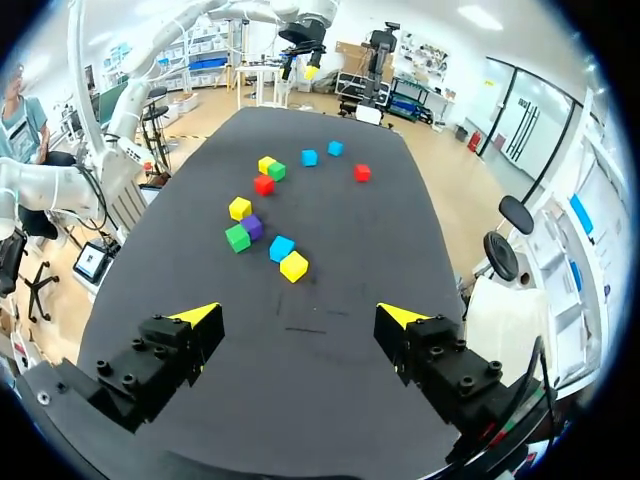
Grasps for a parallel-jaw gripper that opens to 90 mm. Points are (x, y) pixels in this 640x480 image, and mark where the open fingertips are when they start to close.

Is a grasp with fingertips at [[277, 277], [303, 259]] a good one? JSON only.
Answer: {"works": true}

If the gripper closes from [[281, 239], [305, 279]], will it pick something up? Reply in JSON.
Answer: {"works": true}

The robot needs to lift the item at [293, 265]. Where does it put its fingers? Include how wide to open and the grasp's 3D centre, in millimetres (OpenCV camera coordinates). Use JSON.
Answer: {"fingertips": [[271, 269], [302, 252]], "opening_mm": 60, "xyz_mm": [-29, 46, 336]}

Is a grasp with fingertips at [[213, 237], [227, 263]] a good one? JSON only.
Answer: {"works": false, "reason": "misses"}

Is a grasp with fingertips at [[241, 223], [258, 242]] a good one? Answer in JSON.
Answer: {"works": true}

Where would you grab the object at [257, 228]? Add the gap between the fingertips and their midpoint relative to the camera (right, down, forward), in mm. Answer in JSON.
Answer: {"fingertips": [[222, 247], [266, 226]], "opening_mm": 86, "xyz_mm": [-105, 7, 355]}

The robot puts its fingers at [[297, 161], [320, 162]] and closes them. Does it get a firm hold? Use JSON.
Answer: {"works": true}

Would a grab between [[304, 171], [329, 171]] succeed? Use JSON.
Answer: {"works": false, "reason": "misses"}

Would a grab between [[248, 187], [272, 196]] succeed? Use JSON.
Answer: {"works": true}

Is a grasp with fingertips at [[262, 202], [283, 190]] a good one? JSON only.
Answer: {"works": false, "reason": "misses"}

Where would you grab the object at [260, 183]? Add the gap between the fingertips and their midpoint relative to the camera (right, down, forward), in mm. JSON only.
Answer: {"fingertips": [[254, 195], [275, 184]], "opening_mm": 56, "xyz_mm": [-85, -90, 434]}

